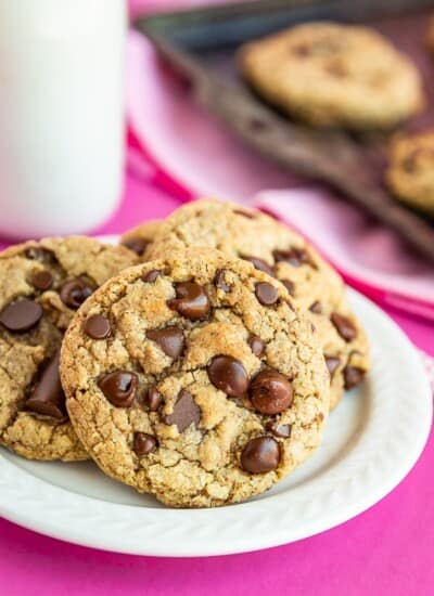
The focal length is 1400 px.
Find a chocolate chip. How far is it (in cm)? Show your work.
Pixel: (49, 392)
Edges: (46, 415), (58, 350)
Apparent size = sqrt((58 - 46)^2 + (415 - 350)^2) = 66 px
Actual size ≈ 2.0 cm
Distance from the camera = focal length * actual size / apparent size = 1400 * 2.0 / 66 = 42.4 cm
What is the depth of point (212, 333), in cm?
41.9
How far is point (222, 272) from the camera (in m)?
0.427
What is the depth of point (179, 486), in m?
0.407
